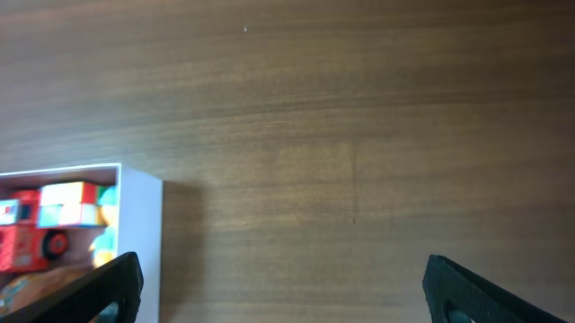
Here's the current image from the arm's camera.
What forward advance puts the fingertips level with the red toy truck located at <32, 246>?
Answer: About 18.1 centimetres.
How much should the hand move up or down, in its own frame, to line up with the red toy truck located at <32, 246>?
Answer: 15.1 centimetres down.
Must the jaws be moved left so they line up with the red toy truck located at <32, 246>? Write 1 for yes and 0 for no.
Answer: 1
